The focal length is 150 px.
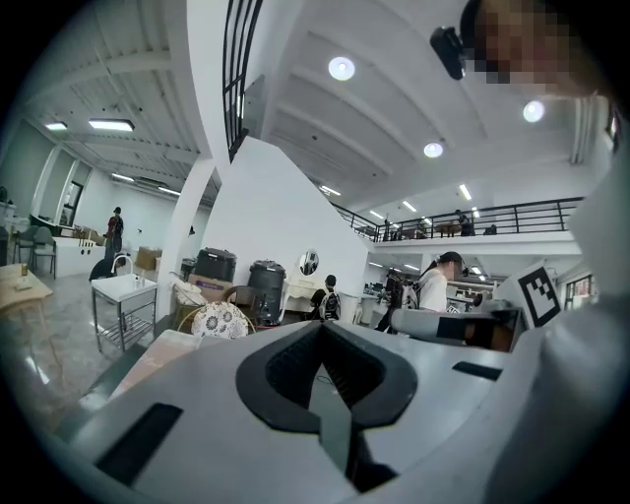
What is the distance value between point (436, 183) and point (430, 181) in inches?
9.85

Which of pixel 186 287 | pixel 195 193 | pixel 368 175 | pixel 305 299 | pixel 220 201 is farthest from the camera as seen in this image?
pixel 368 175

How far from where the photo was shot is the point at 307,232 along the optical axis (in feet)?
10.608

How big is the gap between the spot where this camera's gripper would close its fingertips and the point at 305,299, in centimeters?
327.5

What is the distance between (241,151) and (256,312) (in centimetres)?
312.7

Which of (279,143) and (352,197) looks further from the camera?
(352,197)

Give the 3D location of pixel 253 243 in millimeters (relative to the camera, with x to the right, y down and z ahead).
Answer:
(-1232, -137, 2731)

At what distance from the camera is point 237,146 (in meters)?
2.580

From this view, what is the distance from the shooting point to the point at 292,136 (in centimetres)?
504.3

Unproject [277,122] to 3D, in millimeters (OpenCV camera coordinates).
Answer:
(-1505, -4791, 4434)

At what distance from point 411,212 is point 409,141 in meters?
4.304

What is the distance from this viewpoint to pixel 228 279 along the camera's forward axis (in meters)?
2.013

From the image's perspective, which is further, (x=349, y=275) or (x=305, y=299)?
(x=349, y=275)

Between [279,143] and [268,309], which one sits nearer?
[268,309]

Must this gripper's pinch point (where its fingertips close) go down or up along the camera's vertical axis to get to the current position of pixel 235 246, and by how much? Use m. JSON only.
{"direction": "up", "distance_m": 0.131}

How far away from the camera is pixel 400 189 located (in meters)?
5.755

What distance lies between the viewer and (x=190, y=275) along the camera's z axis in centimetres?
155.6

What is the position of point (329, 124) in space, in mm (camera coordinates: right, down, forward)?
(414, -4449, 4303)

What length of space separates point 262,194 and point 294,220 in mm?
853

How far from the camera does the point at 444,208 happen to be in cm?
595.4

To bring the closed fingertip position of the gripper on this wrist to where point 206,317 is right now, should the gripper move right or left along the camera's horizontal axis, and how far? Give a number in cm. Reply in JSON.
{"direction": "left", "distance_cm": 77.8}

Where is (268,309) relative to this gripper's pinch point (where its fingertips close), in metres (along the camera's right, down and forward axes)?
(-0.770, 0.861, 2.044)

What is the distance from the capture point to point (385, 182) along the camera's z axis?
6272 millimetres

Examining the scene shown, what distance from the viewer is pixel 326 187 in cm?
790.8

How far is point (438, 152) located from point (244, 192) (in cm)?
481.1

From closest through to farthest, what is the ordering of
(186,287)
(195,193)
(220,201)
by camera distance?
(186,287), (195,193), (220,201)

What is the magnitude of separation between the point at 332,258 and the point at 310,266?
588 millimetres
